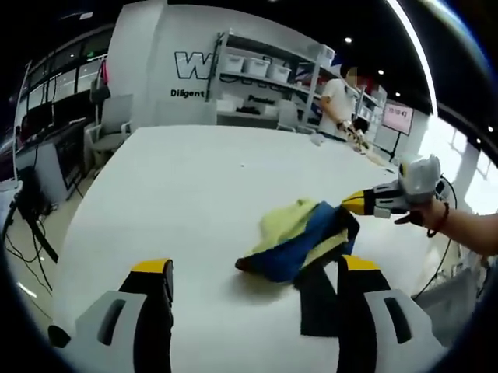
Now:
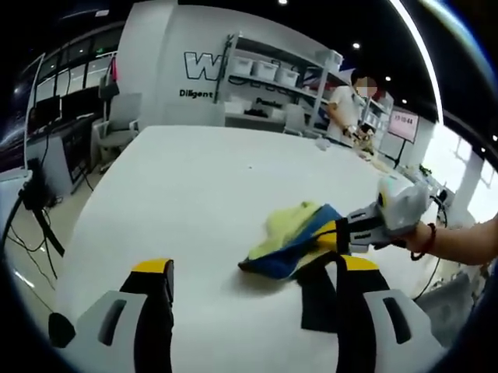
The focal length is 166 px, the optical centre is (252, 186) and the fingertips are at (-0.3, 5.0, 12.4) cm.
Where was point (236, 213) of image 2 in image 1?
[230, 212]
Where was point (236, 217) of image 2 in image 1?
[230, 216]
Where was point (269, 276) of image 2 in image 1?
[268, 278]
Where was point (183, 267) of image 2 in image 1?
[181, 270]
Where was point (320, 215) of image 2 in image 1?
[317, 213]
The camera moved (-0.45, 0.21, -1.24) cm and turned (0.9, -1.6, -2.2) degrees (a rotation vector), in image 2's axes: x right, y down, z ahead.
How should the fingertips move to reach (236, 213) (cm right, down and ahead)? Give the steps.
In image 1: (230, 212)
Lens distortion: small
Without the rotation = (230, 212) rotated by (-0.9, 1.6, 2.2) degrees = (234, 214)
Parallax in x = 234 - 236 = -2 px, too small to triangulate
Estimated depth: about 34.6 cm
Right of the camera = (x - centre x) * depth / focal length = (236 - 252) * 34.6 / 166 = -3.3 cm
Down from the camera = (y - centre y) * depth / focal length = (213 - 186) * 34.6 / 166 = 5.6 cm
Offset = (right, down, depth) - fingertips = (-3.3, 5.6, 34.6) - (-0.3, 5.0, 12.4) = (-3.0, 0.6, 22.2) cm
Between the fingers? no
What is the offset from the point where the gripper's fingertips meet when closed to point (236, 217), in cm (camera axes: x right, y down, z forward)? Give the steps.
In image 1: (230, 216)
Lens distortion: small
Without the rotation = (230, 216) rotated by (-0.9, 1.6, 2.2) degrees = (233, 218)
Parallax in x = 233 - 236 = -3 px, too small to triangulate
Estimated depth: about 33.6 cm
Right of the camera: about -3.4 cm
Down from the camera: about 6.3 cm
Offset = (right, down, depth) - fingertips = (-3.4, 6.3, 33.6) - (-0.3, 5.0, 12.4) = (-3.1, 1.3, 21.2) cm
Between the fingers? no
